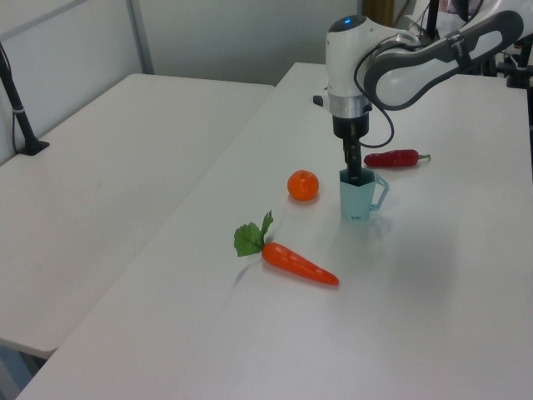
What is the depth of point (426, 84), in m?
0.85
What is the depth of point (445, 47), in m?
0.81
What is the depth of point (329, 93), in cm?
100.0
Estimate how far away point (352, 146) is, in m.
1.05
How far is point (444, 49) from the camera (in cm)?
81.6
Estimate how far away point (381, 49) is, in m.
0.89
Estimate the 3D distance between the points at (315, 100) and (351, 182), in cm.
19.7
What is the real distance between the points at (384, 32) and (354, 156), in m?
0.24
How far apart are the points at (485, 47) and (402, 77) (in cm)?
13.4
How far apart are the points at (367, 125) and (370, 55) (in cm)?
15.2
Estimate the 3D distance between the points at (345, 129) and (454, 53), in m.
0.27
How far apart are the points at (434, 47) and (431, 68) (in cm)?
3.4
